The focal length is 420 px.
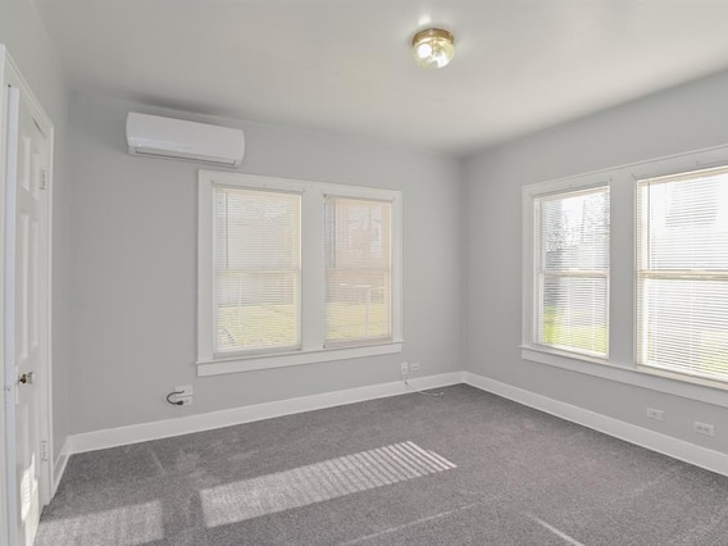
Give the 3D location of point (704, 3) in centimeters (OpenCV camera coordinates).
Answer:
(168, -133, 201)

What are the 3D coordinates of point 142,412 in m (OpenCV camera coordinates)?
(-1.75, 1.11, 3.42)

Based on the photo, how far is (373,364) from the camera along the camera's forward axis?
4.45 m

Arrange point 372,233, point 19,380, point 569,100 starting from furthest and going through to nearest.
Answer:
point 372,233 > point 569,100 > point 19,380

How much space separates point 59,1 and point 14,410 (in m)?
1.94

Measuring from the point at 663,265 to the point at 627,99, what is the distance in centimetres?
131

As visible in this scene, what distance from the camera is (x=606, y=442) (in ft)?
10.6

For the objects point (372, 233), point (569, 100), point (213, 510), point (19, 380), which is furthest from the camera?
point (372, 233)

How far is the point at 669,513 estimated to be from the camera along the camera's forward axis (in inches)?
90.2

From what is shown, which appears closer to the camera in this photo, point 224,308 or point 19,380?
point 19,380

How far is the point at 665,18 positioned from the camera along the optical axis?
2.13m

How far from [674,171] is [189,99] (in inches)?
144

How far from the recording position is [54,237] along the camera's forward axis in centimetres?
267

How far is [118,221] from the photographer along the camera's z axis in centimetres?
333

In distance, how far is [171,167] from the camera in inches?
138

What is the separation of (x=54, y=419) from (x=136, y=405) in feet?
2.44

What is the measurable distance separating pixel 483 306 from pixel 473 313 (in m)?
0.19

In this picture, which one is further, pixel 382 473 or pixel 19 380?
pixel 382 473

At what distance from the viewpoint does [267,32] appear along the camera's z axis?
2.36 m

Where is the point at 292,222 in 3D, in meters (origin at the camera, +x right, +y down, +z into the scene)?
(-0.67, -0.48, 4.02)

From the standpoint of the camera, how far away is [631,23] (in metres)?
2.19

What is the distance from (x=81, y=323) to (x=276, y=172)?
197 centimetres

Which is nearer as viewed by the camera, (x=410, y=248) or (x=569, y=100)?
(x=569, y=100)
